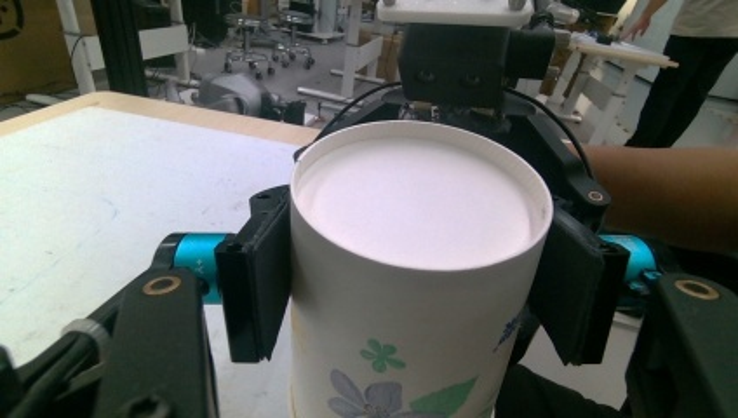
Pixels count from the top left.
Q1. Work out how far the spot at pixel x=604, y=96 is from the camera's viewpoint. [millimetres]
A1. 2707 mm from the camera.

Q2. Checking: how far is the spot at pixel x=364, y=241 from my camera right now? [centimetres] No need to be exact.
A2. Around 7 cm.

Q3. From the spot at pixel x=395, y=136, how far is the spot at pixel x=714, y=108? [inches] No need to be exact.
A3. The distance is about 171 in.

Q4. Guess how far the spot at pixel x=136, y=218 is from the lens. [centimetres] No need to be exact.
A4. 33 cm from the camera.

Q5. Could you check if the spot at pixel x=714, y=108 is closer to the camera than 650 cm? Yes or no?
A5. yes

